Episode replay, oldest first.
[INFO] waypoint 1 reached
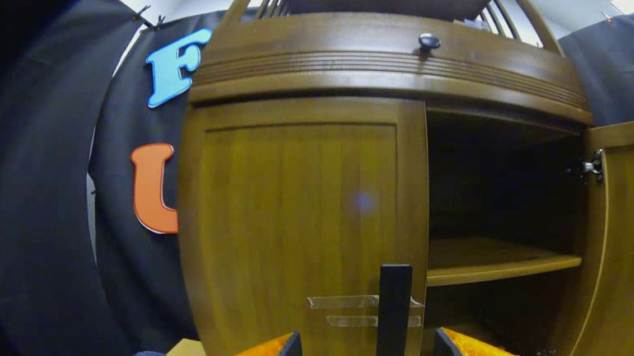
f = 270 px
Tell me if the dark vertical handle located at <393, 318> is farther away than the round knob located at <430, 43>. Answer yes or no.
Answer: no
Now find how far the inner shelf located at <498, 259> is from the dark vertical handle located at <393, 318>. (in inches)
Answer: 6.8 inches
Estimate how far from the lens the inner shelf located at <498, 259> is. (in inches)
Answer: 10.1 inches
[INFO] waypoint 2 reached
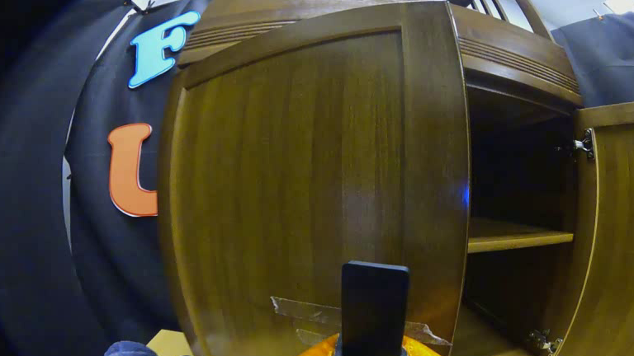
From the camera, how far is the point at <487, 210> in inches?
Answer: 18.0 inches
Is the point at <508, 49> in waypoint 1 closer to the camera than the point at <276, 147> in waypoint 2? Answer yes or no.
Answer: no
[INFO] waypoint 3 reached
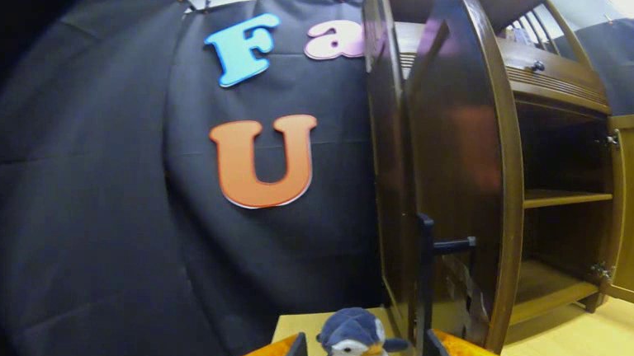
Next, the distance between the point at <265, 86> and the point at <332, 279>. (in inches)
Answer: 27.7 inches
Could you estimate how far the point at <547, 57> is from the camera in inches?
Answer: 12.9 inches
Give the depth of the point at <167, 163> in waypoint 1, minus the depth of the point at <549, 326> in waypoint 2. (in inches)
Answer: 18.4 inches
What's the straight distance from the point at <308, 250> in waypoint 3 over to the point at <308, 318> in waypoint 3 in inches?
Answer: 9.0 inches
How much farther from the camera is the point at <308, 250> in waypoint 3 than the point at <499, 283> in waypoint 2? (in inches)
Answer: 13.9 inches
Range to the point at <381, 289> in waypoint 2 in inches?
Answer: 3.7 inches
